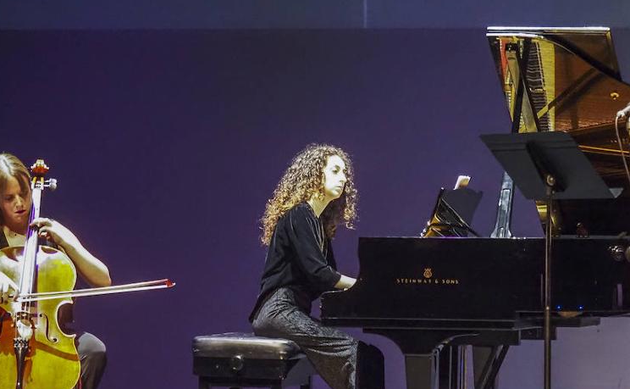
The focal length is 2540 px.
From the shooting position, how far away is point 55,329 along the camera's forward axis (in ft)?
27.6

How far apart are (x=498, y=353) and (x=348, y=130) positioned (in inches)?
131

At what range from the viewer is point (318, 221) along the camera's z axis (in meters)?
11.0

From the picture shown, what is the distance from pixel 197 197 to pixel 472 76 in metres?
1.72

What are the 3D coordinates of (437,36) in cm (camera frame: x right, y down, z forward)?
(66, -85, 1365)

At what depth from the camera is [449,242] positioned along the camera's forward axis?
9319 millimetres

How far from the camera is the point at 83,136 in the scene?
1443 cm

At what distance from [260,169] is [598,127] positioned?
5165mm

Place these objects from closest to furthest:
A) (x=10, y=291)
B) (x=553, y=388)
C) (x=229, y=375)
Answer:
(x=10, y=291)
(x=229, y=375)
(x=553, y=388)

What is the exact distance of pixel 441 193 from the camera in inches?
401

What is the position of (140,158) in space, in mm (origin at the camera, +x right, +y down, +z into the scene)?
(-981, -205, 14320)

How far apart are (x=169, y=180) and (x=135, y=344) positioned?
948 mm

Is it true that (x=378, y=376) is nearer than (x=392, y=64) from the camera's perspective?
Yes

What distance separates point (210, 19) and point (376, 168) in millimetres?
1218

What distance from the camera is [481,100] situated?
1370 cm

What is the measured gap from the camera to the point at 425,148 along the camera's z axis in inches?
544

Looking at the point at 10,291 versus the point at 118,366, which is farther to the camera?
the point at 118,366

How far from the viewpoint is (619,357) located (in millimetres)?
13417

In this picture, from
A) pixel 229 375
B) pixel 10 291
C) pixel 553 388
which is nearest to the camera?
pixel 10 291

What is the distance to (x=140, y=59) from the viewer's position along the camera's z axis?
1426 centimetres

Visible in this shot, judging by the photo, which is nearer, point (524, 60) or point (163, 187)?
point (524, 60)

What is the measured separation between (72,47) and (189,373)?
196 cm

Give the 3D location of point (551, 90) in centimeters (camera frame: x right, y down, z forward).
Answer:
(83, -37, 892)
